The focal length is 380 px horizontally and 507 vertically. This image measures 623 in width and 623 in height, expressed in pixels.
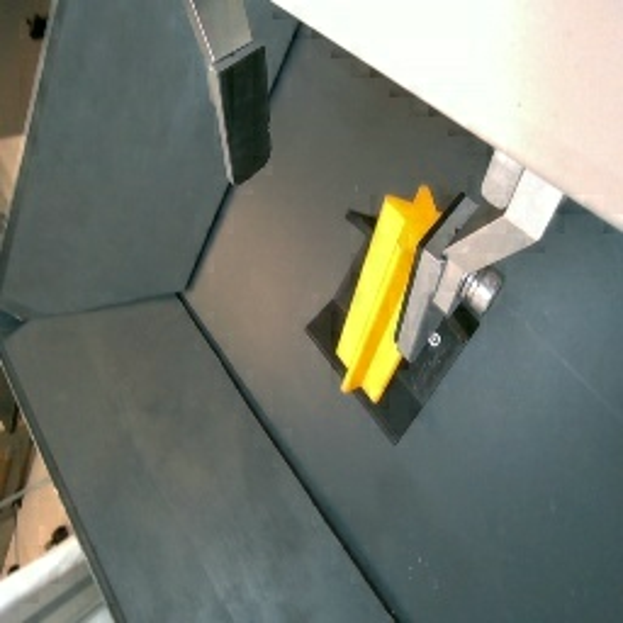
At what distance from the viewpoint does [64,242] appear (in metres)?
0.46

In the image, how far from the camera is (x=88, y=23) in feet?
1.24

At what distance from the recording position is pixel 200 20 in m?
0.13

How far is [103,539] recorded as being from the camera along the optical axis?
0.40 m

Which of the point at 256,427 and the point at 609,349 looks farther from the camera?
the point at 256,427

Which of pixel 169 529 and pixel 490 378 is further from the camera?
pixel 169 529

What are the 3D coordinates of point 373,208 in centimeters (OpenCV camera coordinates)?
(6.8, -7.7, 37.6)

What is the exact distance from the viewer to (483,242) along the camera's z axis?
0.322ft

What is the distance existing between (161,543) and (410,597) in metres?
0.26

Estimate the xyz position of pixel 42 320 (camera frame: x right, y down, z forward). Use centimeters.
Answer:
(-34.6, 0.9, 49.7)

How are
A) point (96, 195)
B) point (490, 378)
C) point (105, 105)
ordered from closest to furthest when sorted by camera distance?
point (490, 378) → point (105, 105) → point (96, 195)

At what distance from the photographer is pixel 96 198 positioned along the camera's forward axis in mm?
446

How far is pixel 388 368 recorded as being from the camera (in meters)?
0.31

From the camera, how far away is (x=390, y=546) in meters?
0.39

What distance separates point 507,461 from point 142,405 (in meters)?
0.40

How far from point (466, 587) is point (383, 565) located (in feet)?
0.27

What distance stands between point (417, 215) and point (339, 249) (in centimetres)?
15.7

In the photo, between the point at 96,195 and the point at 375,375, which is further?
the point at 96,195

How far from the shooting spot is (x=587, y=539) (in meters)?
0.30

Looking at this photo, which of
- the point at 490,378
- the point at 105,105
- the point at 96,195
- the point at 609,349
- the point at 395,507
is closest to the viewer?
the point at 609,349

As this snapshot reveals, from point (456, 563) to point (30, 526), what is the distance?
292.6 cm

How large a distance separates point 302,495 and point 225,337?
6.84 inches

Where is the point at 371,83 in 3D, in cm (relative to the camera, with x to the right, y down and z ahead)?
(6.5, -16.7, 36.9)
